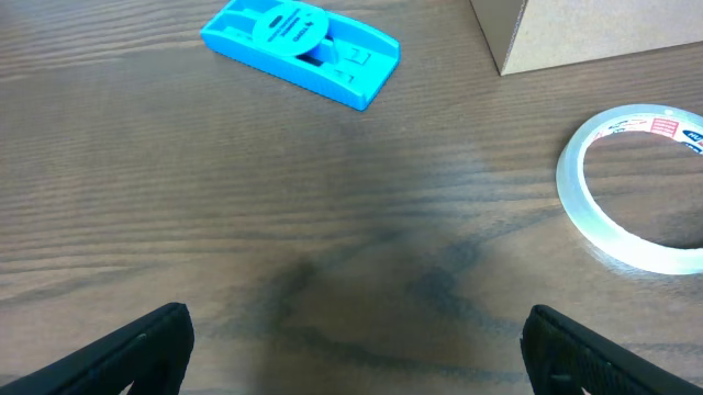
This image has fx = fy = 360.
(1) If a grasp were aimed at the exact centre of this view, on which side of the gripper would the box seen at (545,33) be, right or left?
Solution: right
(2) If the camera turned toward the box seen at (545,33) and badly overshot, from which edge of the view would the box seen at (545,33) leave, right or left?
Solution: left
